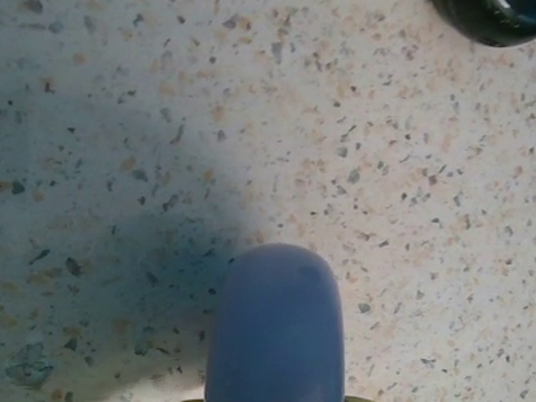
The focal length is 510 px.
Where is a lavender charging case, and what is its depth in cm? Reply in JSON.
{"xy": [274, 375], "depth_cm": 6.6}
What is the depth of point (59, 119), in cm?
8.9
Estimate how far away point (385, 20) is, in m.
0.124
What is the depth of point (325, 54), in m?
0.117
